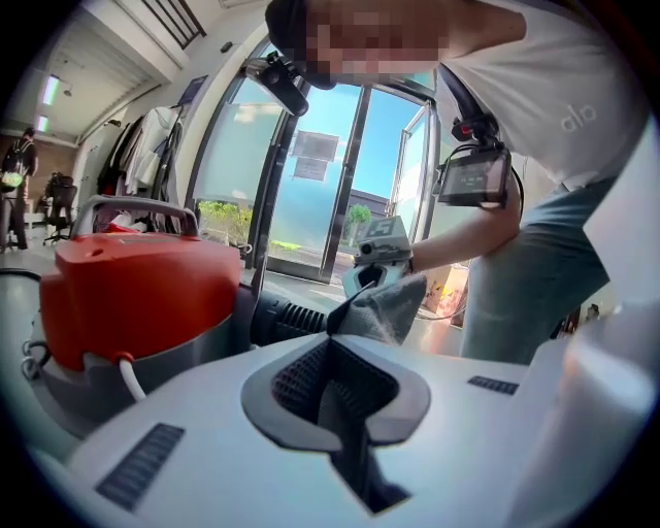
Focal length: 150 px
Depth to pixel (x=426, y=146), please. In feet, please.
4.7 feet
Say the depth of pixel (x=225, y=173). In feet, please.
4.8 feet
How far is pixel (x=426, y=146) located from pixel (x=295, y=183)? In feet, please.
5.3 feet
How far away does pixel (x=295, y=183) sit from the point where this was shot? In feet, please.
4.8 feet
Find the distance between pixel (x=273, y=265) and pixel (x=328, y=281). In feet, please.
2.0 feet
